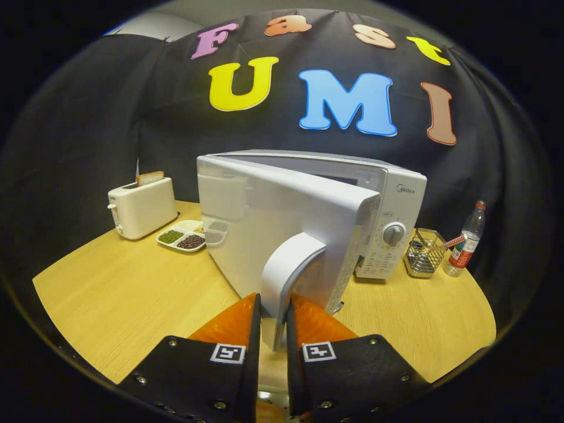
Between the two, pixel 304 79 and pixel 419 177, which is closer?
pixel 419 177

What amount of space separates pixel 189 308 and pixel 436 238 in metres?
0.562

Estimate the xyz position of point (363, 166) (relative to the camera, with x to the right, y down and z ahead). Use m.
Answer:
(0.122, -0.078, 0.263)

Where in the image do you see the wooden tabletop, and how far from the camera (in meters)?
(127,305), 0.214 meters

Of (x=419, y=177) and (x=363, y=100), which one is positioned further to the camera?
(x=363, y=100)

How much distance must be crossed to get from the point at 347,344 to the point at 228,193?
0.204 metres

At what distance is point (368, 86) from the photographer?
0.495 metres

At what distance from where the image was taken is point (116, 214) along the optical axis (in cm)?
39.9

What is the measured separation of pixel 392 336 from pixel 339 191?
0.282 m

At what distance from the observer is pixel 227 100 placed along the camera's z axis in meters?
0.644

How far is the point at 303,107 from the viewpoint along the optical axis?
0.604 metres

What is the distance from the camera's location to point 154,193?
0.488 meters

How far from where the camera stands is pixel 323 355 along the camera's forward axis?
57 mm

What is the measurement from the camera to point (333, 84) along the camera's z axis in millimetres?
535

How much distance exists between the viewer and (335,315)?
25.3 cm

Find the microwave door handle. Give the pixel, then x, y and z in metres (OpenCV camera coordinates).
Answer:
(291, 265), at (0.006, 0.036, 0.108)

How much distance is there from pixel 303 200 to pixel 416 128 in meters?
0.688

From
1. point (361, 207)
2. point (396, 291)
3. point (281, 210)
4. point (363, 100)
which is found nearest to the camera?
point (361, 207)

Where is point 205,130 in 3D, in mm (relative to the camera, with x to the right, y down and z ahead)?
(-319, -400, 702)
